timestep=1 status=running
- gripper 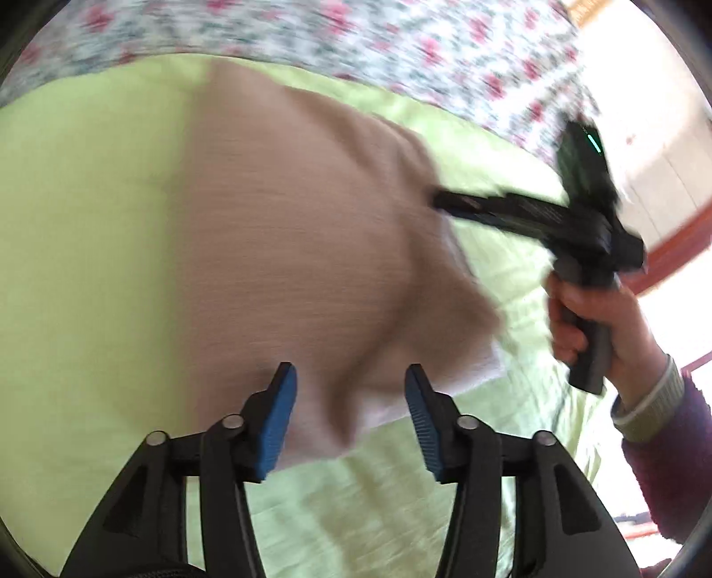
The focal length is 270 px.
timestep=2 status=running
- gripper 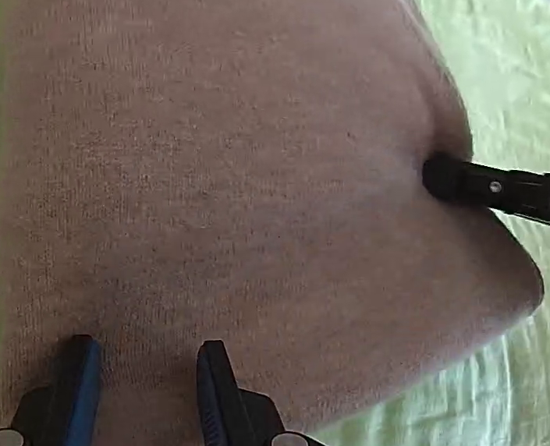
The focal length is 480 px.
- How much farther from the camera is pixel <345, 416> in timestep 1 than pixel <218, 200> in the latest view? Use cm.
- 2.1 centimeters.
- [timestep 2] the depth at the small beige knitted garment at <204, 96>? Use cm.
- 14.0 centimeters.
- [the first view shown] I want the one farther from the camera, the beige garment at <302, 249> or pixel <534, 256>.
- Pixel <534, 256>.
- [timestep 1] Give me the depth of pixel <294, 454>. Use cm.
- 14.0 centimeters.
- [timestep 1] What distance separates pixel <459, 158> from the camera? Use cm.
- 31.7 centimeters.
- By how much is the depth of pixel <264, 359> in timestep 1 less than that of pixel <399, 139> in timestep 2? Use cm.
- 5.9 centimeters.
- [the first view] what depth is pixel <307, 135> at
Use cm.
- 18.8 centimeters.
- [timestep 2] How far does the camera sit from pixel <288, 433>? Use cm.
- 8.2 centimeters.
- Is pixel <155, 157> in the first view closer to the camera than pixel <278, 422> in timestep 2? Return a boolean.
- False
